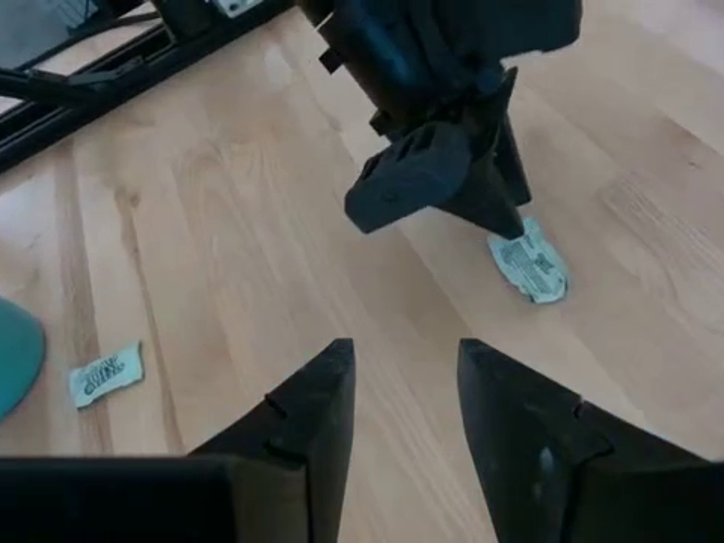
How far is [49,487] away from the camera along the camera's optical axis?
0.035m

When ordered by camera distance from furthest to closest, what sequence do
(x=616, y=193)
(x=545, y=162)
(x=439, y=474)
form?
(x=545, y=162) → (x=616, y=193) → (x=439, y=474)

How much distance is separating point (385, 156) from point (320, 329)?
0.137 meters

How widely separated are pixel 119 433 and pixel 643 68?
43.8 cm

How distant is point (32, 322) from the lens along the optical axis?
0.367m

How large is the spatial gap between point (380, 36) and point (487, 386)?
0.614ft

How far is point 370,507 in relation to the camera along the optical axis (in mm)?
253

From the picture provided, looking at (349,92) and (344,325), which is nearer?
(344,325)

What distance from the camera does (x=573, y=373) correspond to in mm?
259

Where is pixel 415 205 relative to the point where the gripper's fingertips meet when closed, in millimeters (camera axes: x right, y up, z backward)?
(13, 46, -94)

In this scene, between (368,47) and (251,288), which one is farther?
(251,288)

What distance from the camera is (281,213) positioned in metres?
0.371

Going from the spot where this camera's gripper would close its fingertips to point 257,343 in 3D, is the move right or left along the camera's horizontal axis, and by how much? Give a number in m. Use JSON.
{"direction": "left", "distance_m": 0.078}

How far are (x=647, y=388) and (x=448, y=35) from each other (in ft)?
0.652

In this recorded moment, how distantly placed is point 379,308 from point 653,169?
19.3 centimetres

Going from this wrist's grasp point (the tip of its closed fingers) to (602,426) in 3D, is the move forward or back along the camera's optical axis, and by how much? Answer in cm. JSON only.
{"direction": "back", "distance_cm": 4.3}

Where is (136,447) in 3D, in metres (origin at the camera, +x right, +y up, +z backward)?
(-0.143, -0.111, -0.305)

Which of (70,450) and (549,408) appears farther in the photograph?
(70,450)

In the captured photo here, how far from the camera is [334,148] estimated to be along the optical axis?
15.42 inches

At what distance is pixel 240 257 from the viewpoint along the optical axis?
361 millimetres

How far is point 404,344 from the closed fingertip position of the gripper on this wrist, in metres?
0.186

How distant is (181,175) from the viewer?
425 mm

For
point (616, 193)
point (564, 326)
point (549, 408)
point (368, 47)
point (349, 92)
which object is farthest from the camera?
point (349, 92)

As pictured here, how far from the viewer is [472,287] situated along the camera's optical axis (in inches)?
11.80

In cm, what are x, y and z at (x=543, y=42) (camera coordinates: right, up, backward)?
(8.0, 10.1, -21.7)

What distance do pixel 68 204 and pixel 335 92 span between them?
268 millimetres

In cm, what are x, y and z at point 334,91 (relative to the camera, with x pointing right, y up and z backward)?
(-2.5, 15.8, -42.7)
